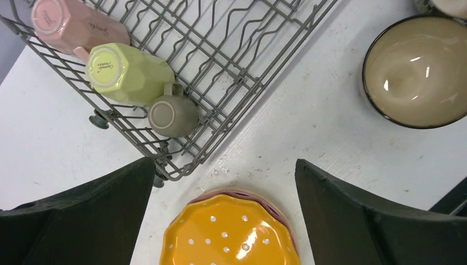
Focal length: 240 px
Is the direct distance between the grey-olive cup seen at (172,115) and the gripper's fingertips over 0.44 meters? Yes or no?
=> No
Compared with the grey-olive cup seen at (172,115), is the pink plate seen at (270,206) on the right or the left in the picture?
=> Right
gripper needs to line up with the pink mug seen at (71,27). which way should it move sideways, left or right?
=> Left
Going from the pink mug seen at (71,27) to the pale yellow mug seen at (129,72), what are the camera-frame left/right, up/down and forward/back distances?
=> Right 0.083 meters / down 0.062 meters / back 0.014 meters
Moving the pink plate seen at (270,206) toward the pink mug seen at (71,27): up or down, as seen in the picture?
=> Up
